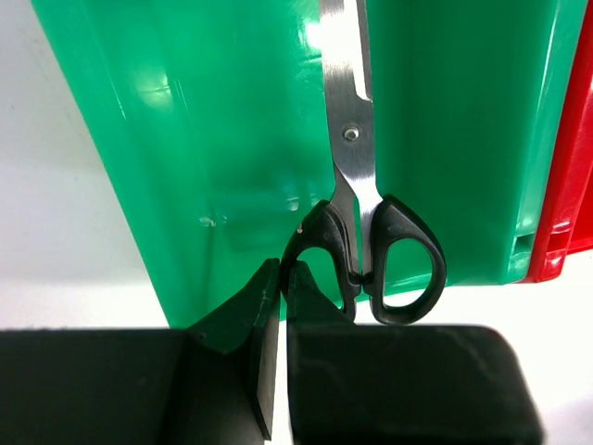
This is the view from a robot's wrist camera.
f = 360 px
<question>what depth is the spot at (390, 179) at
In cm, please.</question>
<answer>17.8 centimetres</answer>
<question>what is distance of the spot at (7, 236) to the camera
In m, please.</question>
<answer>0.167 metres</answer>
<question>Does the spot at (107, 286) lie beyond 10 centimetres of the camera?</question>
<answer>yes</answer>
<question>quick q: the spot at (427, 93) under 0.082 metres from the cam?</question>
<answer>no</answer>
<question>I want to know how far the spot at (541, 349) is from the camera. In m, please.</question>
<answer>0.279 metres</answer>
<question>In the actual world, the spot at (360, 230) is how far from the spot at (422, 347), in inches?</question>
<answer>3.7 inches</answer>
